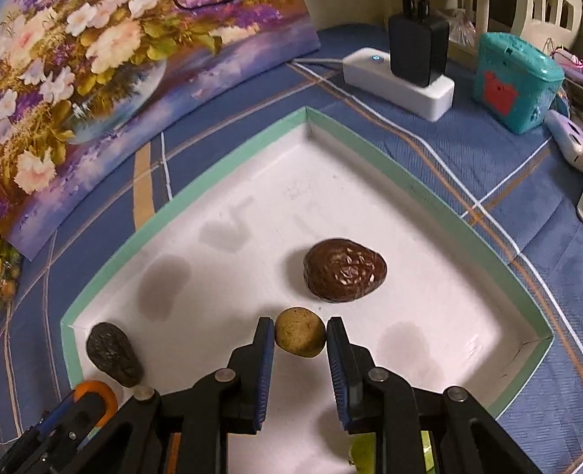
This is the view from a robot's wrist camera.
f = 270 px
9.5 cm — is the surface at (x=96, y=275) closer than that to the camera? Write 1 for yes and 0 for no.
0
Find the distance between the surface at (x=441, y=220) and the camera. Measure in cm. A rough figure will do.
14 cm
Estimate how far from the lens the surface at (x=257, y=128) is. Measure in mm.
249 mm
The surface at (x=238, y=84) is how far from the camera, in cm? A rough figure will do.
31 cm
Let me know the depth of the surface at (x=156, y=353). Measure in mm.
164 mm
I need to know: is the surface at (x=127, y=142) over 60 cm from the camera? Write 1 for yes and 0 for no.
0
